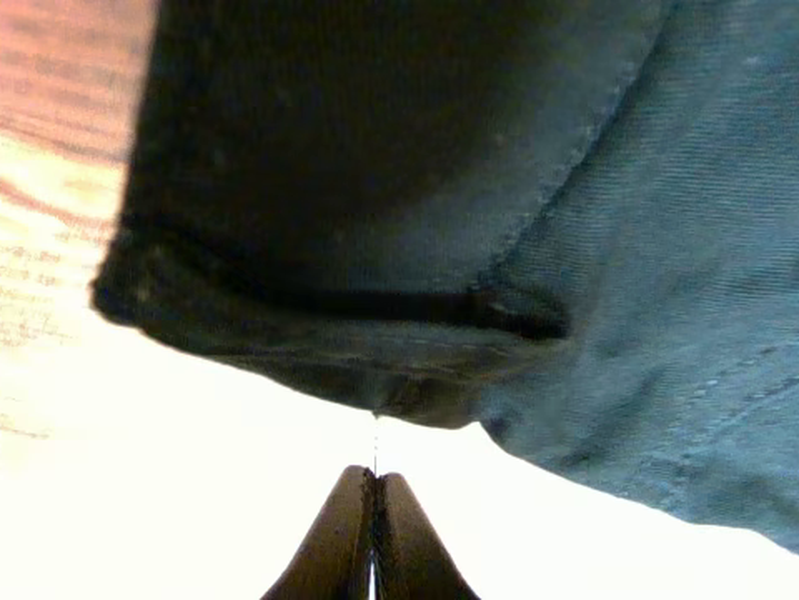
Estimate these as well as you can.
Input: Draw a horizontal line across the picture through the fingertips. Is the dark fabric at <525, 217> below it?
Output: no
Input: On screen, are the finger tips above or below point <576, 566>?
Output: above
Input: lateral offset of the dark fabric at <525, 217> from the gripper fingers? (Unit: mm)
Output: right: 28mm
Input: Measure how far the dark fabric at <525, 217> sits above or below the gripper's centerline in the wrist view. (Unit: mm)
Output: up: 42mm
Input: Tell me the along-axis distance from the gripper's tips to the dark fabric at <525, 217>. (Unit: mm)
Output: 26mm
